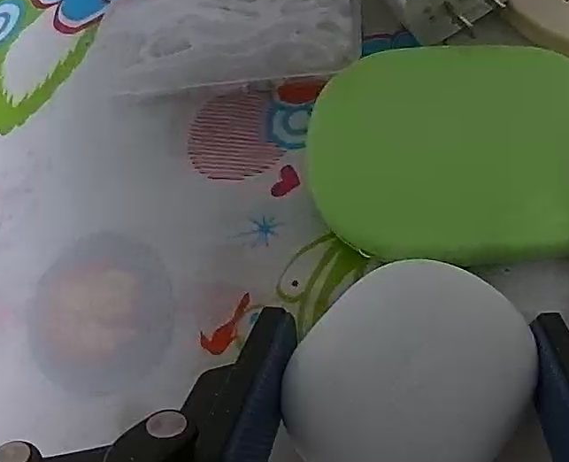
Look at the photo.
The depth of the spot at pixel [42, 69] is 0.210m.
The camera depth at the spot at pixel [415, 402] is 0.098m.
Going straight from the spot at pixel [27, 435] to the spot at pixel [211, 450] covers 0.088m.
